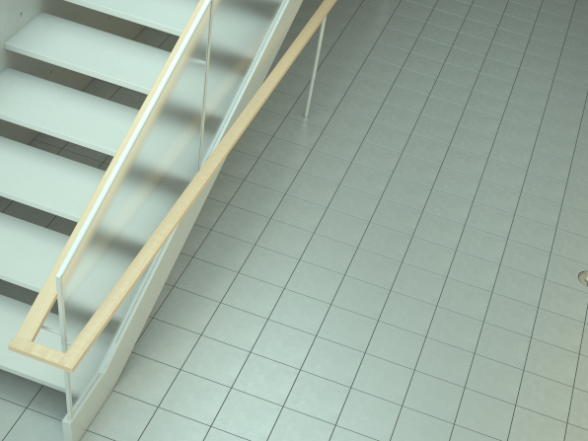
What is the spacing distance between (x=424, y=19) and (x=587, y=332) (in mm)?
4195

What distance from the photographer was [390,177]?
267 inches

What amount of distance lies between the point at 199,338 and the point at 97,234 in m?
1.36

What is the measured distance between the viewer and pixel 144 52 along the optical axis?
598cm

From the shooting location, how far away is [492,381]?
5205mm

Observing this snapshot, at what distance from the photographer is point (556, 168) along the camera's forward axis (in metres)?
7.26

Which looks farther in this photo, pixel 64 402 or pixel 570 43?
pixel 570 43

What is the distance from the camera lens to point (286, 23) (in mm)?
6201

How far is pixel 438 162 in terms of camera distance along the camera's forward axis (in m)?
7.05

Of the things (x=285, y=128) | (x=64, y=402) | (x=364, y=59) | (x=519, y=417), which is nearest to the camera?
(x=64, y=402)

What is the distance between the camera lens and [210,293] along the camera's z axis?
544 cm

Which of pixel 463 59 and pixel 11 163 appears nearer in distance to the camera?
pixel 11 163

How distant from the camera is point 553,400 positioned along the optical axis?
16.9 feet

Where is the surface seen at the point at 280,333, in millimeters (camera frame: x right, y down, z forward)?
(-80, 684, 5248)

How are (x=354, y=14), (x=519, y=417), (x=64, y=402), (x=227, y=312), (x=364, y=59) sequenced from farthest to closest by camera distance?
(x=354, y=14)
(x=364, y=59)
(x=227, y=312)
(x=519, y=417)
(x=64, y=402)

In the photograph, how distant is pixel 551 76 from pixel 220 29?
4478mm

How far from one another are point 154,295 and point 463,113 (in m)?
3.74

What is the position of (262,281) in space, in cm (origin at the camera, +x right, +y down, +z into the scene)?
(-20, 39, 561)

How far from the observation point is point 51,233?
16.9ft

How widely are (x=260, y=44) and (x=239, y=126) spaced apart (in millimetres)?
682

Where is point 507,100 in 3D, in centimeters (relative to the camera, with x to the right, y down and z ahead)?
(184, -97, 800)

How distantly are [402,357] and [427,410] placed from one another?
1.44 feet

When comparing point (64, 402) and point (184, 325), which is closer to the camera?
point (64, 402)
